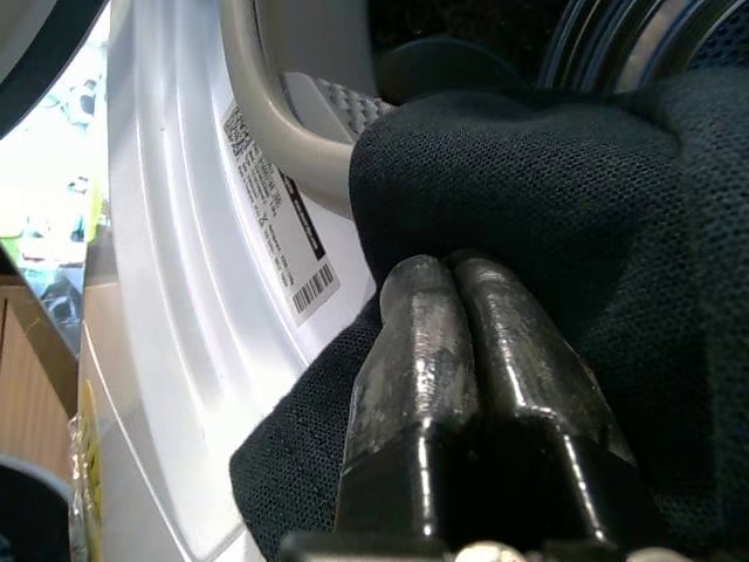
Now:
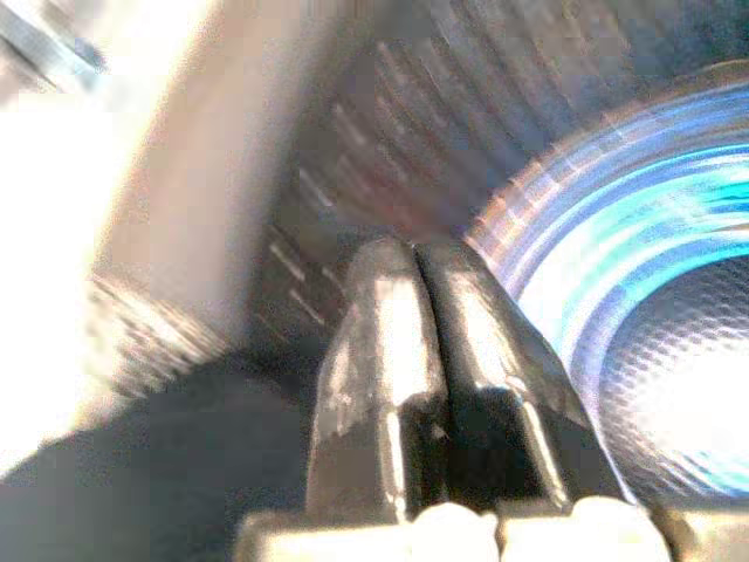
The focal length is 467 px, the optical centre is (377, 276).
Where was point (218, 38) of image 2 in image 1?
out of view
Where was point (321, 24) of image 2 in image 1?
out of view
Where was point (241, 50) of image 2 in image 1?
out of view
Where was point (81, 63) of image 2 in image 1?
out of view
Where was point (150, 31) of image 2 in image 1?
out of view
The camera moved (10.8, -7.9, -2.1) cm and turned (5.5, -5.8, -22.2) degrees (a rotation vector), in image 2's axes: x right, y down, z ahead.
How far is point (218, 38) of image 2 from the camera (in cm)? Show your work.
Same point in image 1: out of view, so can't triangulate
Estimated depth ~ 20.7 cm
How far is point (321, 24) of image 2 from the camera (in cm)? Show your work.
Same point in image 1: out of view, so can't triangulate
Estimated depth ~ 25.3 cm
